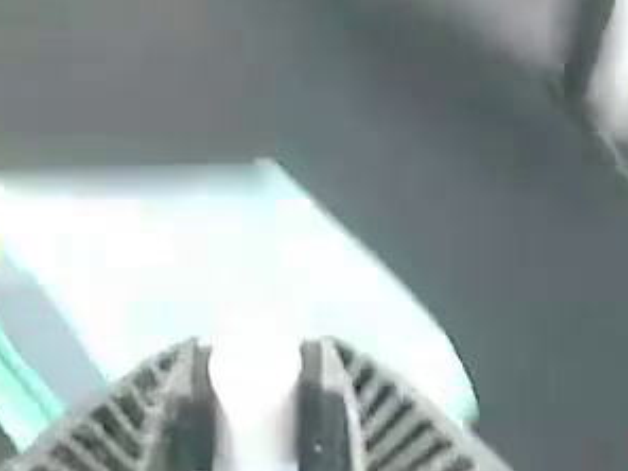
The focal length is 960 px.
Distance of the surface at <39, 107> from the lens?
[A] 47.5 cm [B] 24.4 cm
A
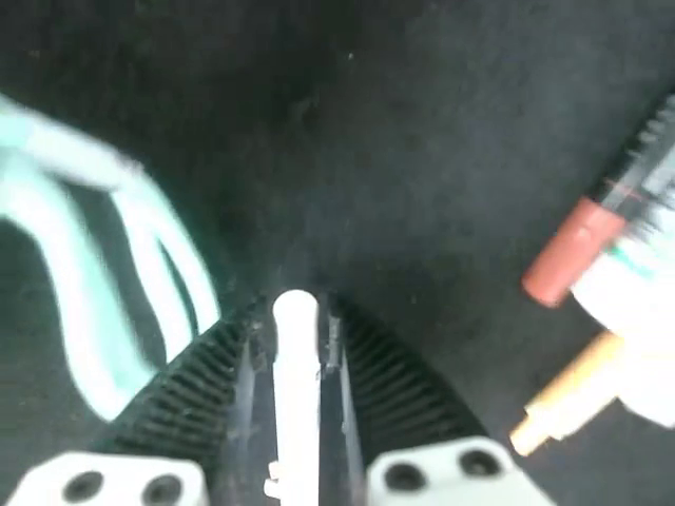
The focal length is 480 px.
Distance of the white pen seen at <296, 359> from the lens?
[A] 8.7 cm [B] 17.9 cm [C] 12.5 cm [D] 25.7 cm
C
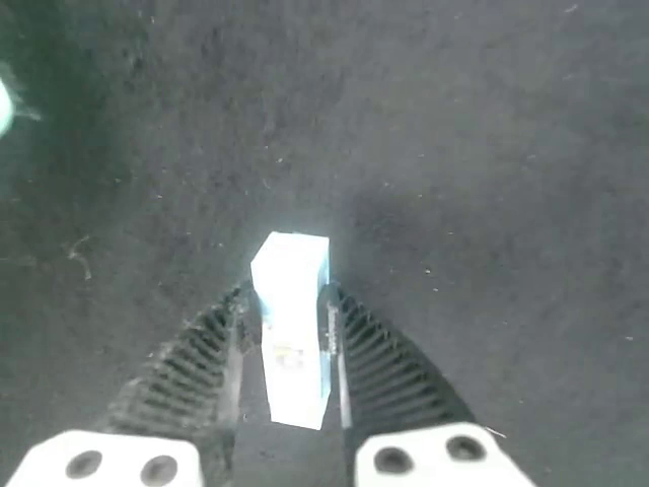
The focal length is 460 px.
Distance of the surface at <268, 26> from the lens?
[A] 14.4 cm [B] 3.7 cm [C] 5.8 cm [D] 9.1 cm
A
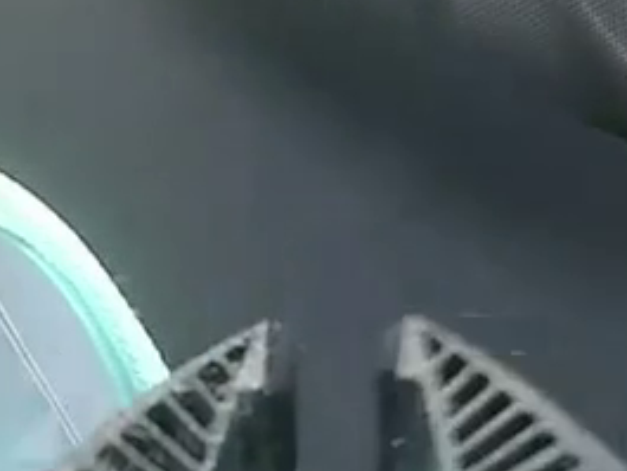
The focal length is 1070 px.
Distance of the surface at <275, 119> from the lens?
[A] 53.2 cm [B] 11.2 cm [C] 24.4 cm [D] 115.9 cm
A
